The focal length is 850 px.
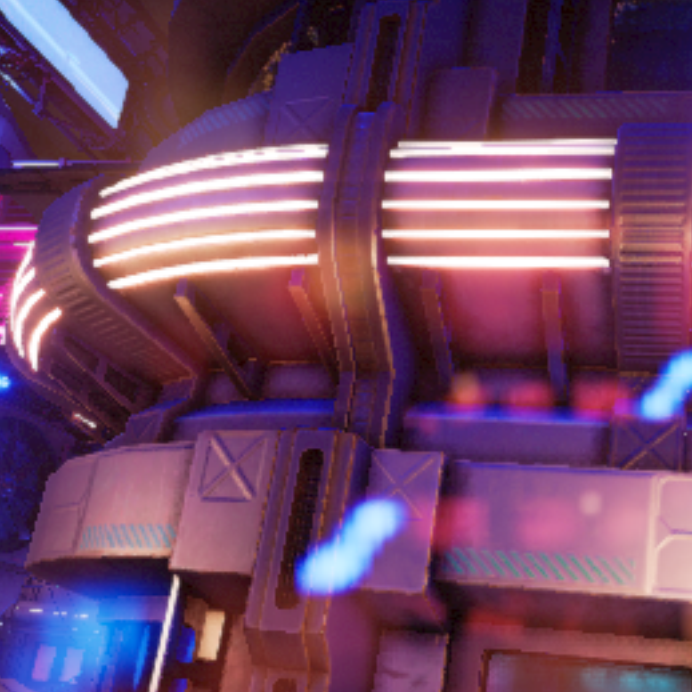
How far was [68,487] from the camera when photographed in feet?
19.4

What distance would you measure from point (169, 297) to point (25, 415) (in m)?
22.6

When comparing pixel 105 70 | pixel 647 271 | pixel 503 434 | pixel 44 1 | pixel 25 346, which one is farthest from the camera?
pixel 105 70

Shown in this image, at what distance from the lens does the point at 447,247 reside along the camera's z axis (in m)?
4.65

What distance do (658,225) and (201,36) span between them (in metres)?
5.30

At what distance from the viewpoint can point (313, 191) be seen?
4927 millimetres

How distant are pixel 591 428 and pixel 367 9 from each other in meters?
2.87

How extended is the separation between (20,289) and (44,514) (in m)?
1.61

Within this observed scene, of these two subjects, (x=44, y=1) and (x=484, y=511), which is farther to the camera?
(x=44, y=1)

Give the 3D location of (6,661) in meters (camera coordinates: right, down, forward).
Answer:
(-18.03, 17.54, 50.30)

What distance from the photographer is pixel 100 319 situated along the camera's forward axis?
610 cm

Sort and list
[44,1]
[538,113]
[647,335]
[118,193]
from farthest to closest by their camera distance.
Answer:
1. [44,1]
2. [118,193]
3. [538,113]
4. [647,335]

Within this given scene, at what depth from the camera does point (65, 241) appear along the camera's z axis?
5.87 metres

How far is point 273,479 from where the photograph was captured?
4473mm

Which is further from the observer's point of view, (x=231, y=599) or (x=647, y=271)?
(x=231, y=599)

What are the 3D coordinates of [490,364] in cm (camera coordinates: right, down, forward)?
(90, 12, 521)

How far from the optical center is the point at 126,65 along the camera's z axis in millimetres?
65196

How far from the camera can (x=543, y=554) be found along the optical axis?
13.7 feet

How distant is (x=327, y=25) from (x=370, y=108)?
5.61 feet

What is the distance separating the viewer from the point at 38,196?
540 inches

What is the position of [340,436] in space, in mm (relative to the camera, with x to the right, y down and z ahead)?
(-3, 472, 4433)

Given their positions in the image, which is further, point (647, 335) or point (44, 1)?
point (44, 1)

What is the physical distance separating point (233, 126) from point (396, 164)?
1606 millimetres
